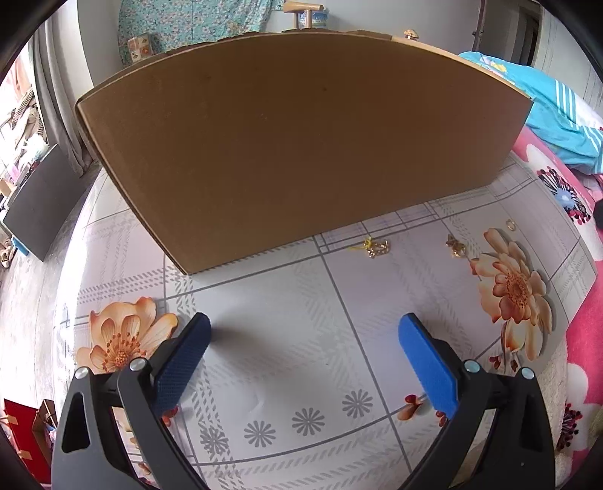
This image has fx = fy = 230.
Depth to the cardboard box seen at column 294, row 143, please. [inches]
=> 3.2 inches
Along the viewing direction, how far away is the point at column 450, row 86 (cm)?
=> 7.0 centimeters
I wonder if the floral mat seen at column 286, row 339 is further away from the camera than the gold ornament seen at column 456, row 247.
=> No
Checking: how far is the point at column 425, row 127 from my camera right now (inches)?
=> 3.6 inches
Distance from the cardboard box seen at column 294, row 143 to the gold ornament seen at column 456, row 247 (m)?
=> 0.132 meters
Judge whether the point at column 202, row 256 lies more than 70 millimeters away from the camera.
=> Yes
